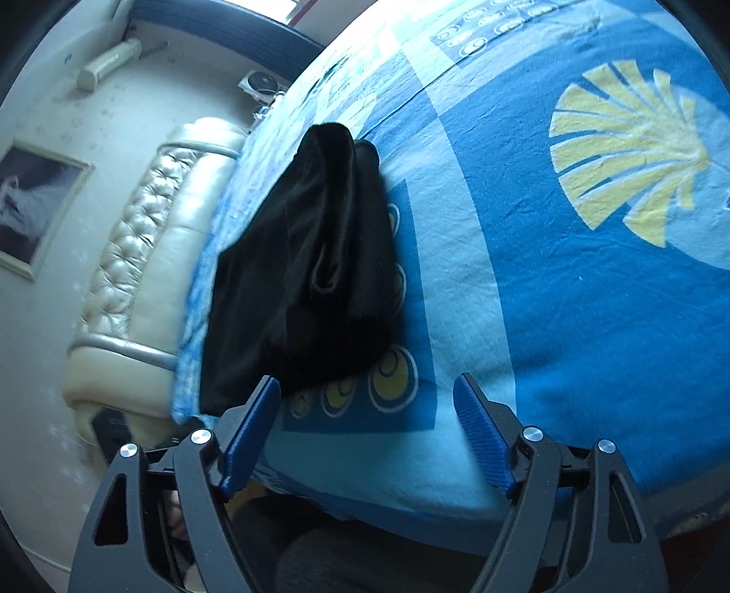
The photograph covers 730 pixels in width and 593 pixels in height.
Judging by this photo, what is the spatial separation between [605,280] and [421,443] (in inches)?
4.15

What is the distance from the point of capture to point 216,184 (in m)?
1.33

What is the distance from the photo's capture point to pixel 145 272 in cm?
97.9

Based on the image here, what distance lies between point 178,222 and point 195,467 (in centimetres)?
146.2

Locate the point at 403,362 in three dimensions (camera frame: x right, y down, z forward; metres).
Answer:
(0.020, 0.034, 0.140)

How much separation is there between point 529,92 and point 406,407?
0.652 feet

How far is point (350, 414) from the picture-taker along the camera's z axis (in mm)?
157

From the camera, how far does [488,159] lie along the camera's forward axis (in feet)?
0.43

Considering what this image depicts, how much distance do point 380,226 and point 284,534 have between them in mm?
321

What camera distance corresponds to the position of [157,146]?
1.39m

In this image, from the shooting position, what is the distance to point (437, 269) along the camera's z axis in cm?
14.2

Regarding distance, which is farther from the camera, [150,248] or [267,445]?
[150,248]

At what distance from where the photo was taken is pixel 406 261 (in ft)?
0.52

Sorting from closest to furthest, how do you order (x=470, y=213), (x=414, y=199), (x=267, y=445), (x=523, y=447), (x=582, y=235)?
(x=523, y=447)
(x=582, y=235)
(x=470, y=213)
(x=414, y=199)
(x=267, y=445)

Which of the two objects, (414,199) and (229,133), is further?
(229,133)

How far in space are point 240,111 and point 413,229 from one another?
2713 mm

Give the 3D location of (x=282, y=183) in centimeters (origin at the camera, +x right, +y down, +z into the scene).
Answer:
(-6.9, -9.4, 21.5)

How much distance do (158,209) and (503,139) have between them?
1.57 metres

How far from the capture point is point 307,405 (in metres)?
0.19

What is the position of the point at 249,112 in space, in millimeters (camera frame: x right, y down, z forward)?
(-1066, -1704, 2028)

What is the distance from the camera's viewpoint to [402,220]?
17.3 cm

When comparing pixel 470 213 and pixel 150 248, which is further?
pixel 150 248

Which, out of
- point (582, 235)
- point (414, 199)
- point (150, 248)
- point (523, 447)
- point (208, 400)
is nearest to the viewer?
point (523, 447)
